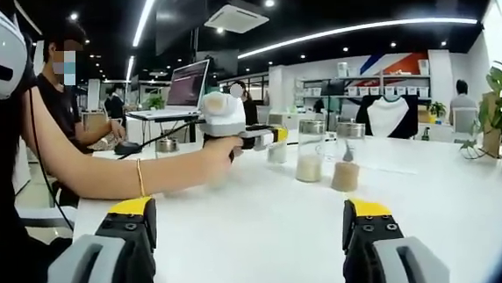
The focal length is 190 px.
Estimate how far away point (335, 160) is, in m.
0.31
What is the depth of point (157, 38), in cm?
99.6
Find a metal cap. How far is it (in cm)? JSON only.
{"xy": [307, 126], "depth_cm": 33.7}
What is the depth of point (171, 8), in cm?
83.8
